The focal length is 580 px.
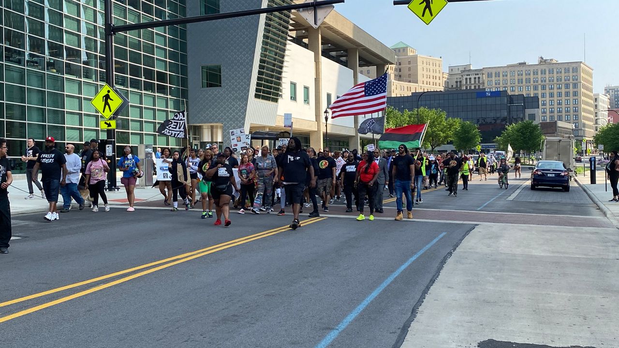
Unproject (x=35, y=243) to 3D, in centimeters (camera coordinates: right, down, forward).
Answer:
(-494, 125, 1054)

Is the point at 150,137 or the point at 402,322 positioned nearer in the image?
the point at 402,322

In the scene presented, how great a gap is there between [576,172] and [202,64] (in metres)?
34.4

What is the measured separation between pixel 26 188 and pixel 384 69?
59.4 metres

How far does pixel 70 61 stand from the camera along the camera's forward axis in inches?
1314

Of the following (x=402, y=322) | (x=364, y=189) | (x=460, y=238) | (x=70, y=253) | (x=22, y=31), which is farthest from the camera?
(x=22, y=31)

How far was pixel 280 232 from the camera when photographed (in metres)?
12.1

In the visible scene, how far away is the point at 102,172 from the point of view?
51.9 feet

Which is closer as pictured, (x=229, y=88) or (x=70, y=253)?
(x=70, y=253)

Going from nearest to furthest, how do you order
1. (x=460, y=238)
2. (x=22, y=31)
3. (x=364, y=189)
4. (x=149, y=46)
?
(x=460, y=238)
(x=364, y=189)
(x=22, y=31)
(x=149, y=46)

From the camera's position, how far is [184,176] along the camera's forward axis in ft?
56.4

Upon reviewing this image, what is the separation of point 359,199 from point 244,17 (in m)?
27.8

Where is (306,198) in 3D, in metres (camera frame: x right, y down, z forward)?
(-0.10, 0.80, 18.78)

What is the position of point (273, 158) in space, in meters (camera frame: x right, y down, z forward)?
(-1.02, -0.45, 16.73)

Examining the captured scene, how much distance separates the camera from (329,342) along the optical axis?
500 centimetres

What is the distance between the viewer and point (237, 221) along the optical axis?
14141mm

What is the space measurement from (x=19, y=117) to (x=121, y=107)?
13731 mm

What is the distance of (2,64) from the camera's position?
1150 inches

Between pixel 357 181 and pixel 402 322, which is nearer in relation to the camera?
pixel 402 322

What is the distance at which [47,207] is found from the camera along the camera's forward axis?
56.7ft

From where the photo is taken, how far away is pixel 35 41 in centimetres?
3109

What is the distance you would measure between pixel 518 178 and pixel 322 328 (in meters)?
40.9

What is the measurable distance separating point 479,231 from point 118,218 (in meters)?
8.81
